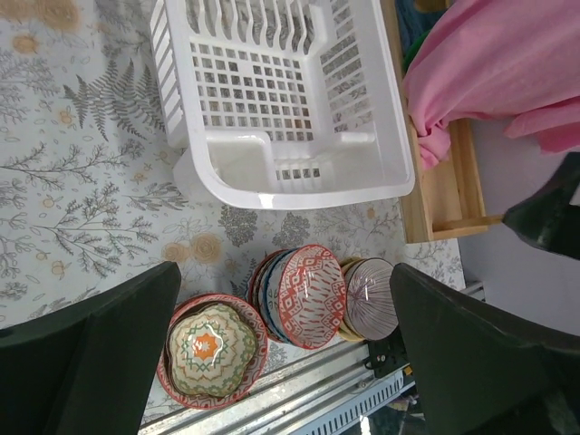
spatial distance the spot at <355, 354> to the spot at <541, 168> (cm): 54
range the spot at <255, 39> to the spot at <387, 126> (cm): 24
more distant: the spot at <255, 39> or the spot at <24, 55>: spot at <255, 39>
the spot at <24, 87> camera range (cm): 36
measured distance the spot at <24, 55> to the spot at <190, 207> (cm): 23
